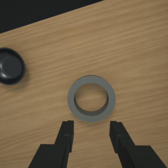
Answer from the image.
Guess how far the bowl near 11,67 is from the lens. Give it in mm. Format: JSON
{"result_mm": 241}
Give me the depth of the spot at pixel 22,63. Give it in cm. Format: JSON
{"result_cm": 23.6}
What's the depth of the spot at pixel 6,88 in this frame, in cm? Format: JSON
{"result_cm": 25.6}
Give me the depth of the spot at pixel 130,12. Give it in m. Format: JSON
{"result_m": 0.213}
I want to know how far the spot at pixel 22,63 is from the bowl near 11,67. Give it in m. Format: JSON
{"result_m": 0.030}
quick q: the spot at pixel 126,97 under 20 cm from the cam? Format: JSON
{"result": false}
